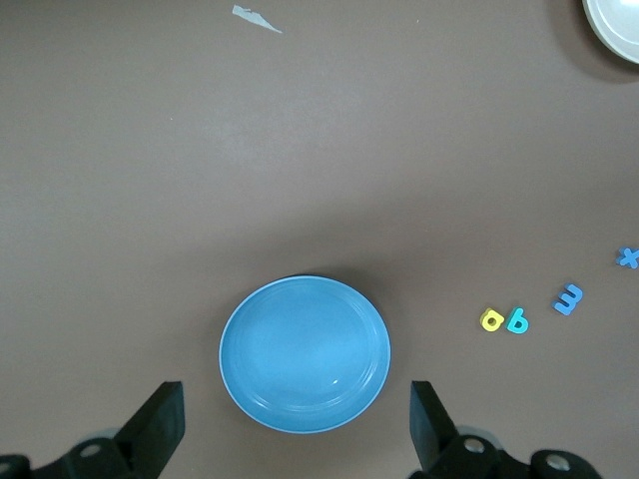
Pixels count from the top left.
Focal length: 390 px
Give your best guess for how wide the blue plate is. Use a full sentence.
The estimated width of the blue plate is 7.7 in.

